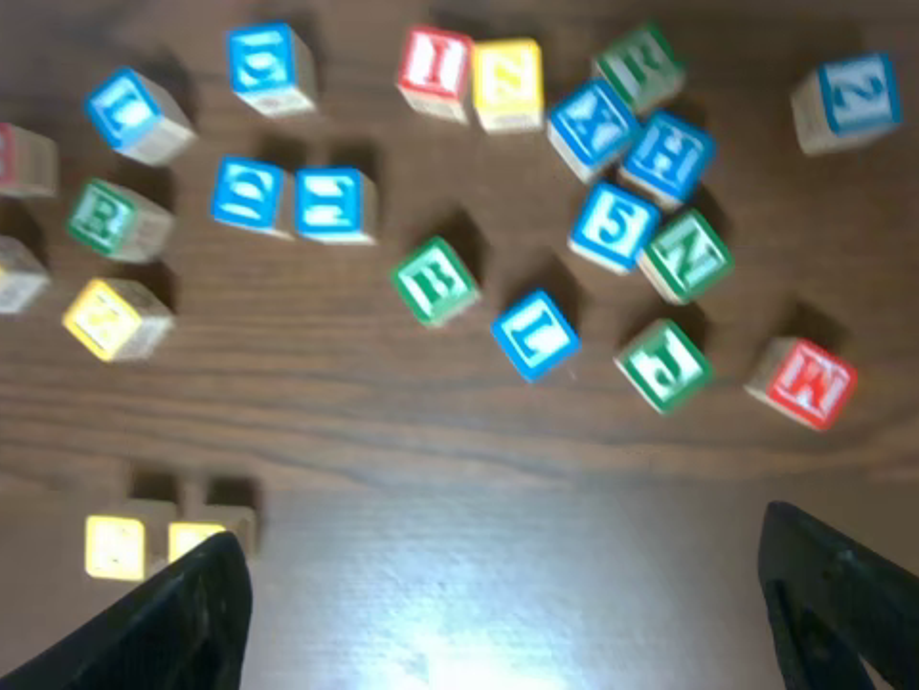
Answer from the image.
Operator: gap between jaw tips and the yellow block at <113, 533>?
A. 954 mm
B. 522 mm
C. 1742 mm
D. 286 mm
Robot: D
Operator: Does reaching the blue block at <535, 334> mean moving the hand left or right?
A. right
B. left
Robot: A
Operator: What's the lateral misalignment of the wooden block at <117, 317> relative to the jaws?
A. 181 mm right
B. 181 mm left
Robot: B
Operator: How far should I advance the hand so its fingertips are level with the blue block at <535, 334>?
A. 273 mm
B. 185 mm
Robot: B
